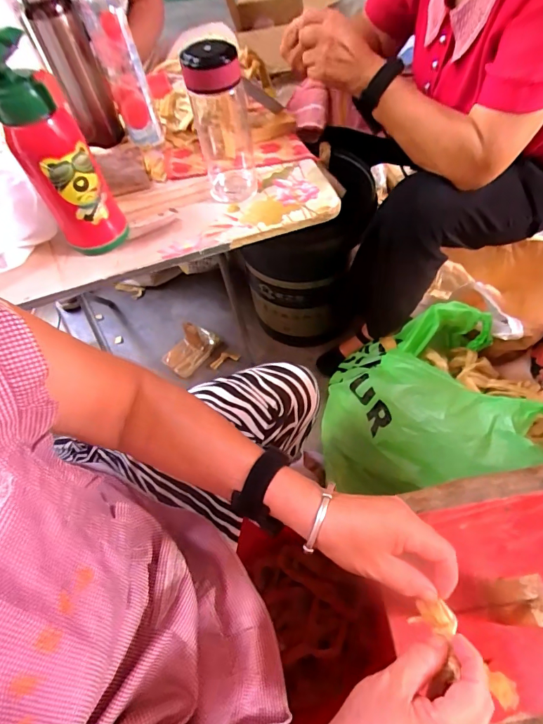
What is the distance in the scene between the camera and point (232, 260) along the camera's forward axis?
1012mm

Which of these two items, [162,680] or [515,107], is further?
[515,107]

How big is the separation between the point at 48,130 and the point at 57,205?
83 millimetres

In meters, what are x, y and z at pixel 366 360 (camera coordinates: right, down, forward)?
(0.208, -0.001, 0.840)

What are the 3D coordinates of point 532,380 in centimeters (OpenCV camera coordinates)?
(51.8, 3.9, 74.7)

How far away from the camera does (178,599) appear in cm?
37.0

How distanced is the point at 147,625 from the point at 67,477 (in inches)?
6.59

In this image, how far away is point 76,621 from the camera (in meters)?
0.273

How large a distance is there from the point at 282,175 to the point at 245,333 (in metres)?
0.568

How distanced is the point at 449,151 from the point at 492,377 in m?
0.430

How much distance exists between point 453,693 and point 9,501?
0.315m

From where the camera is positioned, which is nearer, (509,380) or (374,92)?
(374,92)

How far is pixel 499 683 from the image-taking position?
29.4 cm

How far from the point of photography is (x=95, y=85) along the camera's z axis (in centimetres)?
69.6

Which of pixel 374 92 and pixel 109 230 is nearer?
pixel 109 230

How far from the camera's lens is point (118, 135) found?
0.774 m

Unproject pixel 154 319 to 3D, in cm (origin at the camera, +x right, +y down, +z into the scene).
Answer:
(-33.7, -11.9, 117.7)

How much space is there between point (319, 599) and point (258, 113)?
30.43 inches

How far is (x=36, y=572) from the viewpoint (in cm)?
24.8

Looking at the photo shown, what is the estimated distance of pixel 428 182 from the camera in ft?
2.142

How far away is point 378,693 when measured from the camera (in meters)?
0.247

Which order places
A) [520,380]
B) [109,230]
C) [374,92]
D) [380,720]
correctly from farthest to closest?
1. [520,380]
2. [374,92]
3. [109,230]
4. [380,720]

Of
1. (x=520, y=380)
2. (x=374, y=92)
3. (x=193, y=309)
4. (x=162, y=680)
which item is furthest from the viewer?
(x=193, y=309)
